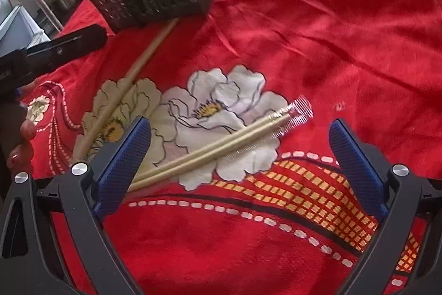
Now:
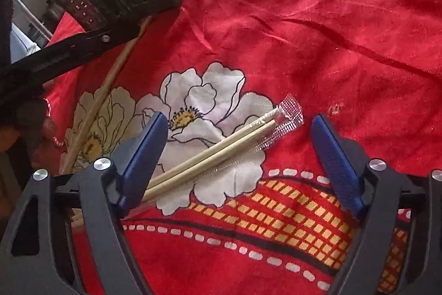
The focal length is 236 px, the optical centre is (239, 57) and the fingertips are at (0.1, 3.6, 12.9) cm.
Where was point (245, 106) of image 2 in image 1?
[265, 102]
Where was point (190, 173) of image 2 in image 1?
[214, 154]
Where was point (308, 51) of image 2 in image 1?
[319, 62]
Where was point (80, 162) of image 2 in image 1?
[99, 143]
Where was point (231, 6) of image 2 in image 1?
[255, 20]
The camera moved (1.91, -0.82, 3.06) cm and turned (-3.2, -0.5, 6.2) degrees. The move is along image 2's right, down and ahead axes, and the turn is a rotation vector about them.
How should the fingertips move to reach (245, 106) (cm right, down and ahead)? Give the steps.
Match in image 1: (265, 102)
Lens distortion: small
Without the rotation = (265, 102) rotated by (3.2, 0.5, -6.2) degrees = (271, 85)
Disparity in x = 271 - 245 = 26 px
Pixels from centre = 271 - 239 = 32 px
Depth = (focal length * move right - pixels from centre * move ahead) / disparity = (236 * 1.91 - 32 * 3.06) / 26 = (450.76 - 97.92) / 26 = 352.84 / 26 = 13.6 cm
Right of the camera = (x - centre x) * depth / focal length = (245 - 239) * 13.6 / 236 = 0.3 cm
Down from the camera = (y - centre y) * depth / focal length = (106 - 57) * 13.6 / 236 = 2.8 cm
From the fingertips = (right, down, depth) - fingertips = (0.3, 2.8, 13.6) - (0.1, 3.6, 12.9) = (0.2, -0.8, 0.7) cm
Would closing now pinch that exact spot? maybe
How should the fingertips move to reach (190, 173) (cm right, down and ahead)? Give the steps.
Match in image 1: (214, 154)
Lens distortion: too large to triangulate
Depth by eye ~ 12.1 cm
Right of the camera ~ -2.8 cm
Down from the camera ~ 6.6 cm
From the fingertips = (right, down, depth) - fingertips = (-2.8, 6.6, 12.1) - (0.1, 3.6, 12.9) = (-2.9, 3.0, -0.8) cm
Would closing now pinch that exact spot? no
